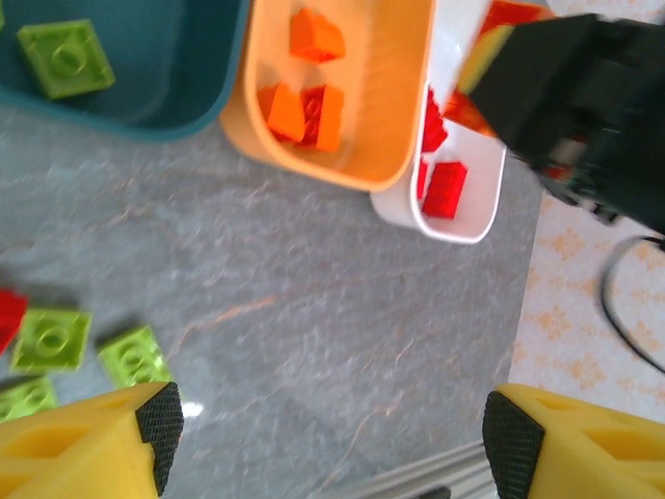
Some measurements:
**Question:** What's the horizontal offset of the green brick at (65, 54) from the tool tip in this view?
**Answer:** left 5 in

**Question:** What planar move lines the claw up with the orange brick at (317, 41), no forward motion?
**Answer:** left 1 in, up 3 in

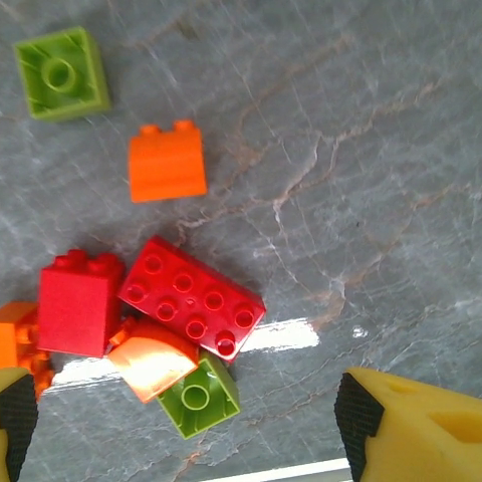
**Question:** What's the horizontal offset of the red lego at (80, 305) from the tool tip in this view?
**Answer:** left 2 in

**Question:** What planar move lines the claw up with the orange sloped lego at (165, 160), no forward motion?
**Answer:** left 0 in, up 1 in

